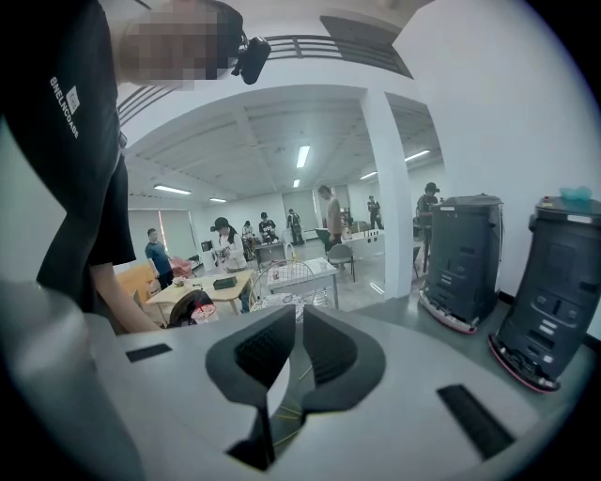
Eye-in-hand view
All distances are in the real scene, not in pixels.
pixel 305,147 ↔ pixel 334,188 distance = 8.2 ft.
farther object (pixel 363,131 | pixel 379,276) = Pixel 379,276.
pixel 356,240 depth value = 10.9 ft.
pixel 415,279 range from camera = 5.3 ft.
